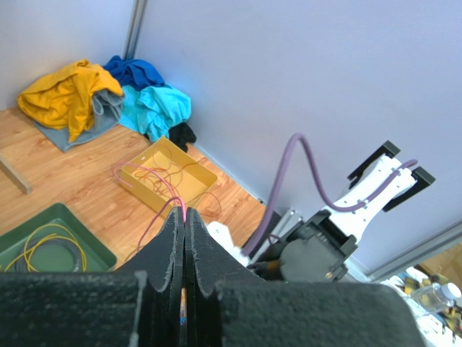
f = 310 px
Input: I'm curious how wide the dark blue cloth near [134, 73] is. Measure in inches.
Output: Probably around 3.3 inches.
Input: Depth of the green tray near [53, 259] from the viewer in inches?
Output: The camera is 24.7 inches from the green tray near [53, 259].
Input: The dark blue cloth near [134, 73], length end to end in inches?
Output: Roughly 8.1 inches at its longest.
